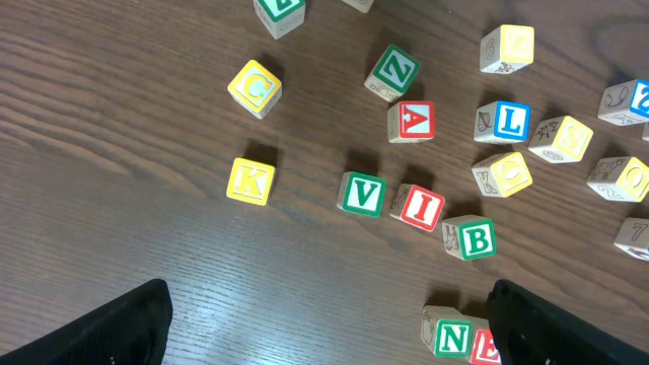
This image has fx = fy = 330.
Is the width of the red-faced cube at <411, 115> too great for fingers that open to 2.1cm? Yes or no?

yes

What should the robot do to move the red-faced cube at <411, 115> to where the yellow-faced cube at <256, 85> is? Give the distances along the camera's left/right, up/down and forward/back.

11.8cm left, then 1.9cm up, then 1.4cm back

